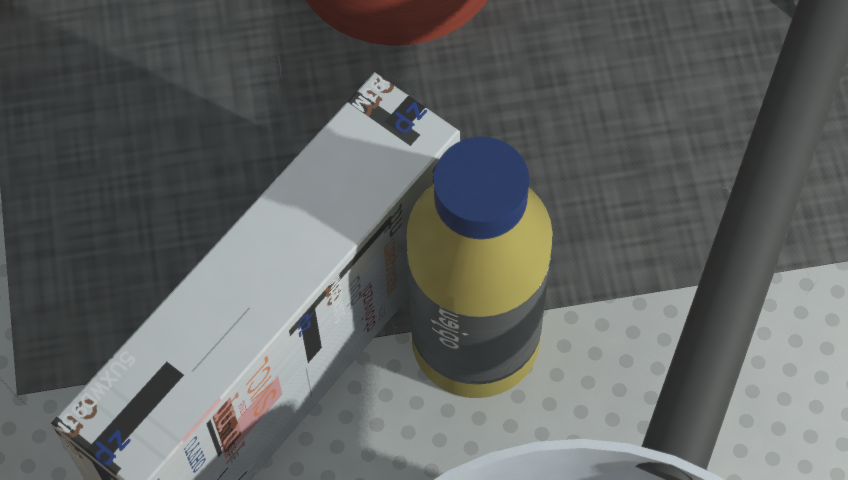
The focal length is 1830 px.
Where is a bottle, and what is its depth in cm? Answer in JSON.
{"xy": [478, 270], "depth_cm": 59.2}
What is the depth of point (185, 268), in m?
0.710
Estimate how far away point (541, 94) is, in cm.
74.1
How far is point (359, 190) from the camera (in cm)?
62.2
